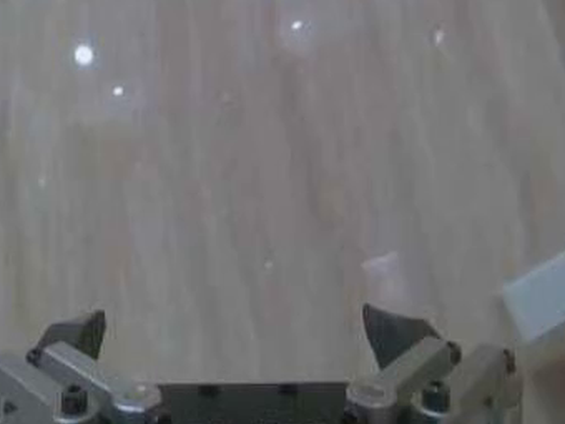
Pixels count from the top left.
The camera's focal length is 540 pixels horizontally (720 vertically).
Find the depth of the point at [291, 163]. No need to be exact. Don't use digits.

sixty-seven centimetres

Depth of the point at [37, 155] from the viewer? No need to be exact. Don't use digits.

seventy-two centimetres

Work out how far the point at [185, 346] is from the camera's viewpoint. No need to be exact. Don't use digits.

sixty-five centimetres

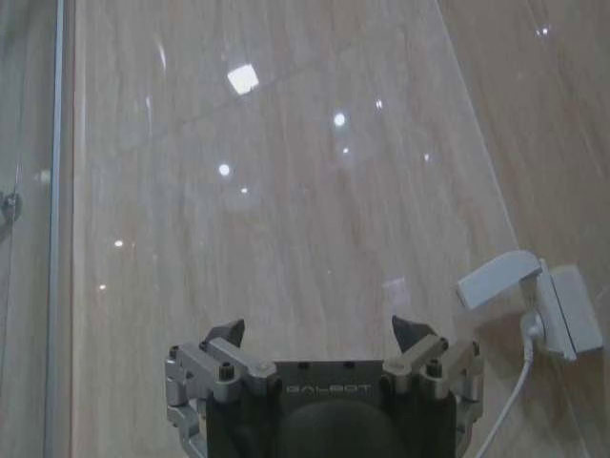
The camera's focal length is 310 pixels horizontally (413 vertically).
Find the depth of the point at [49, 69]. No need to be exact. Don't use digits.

ninety-seven centimetres

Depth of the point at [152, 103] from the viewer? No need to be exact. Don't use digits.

eighty-nine centimetres

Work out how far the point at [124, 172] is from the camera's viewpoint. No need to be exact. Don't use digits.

eighty-seven centimetres

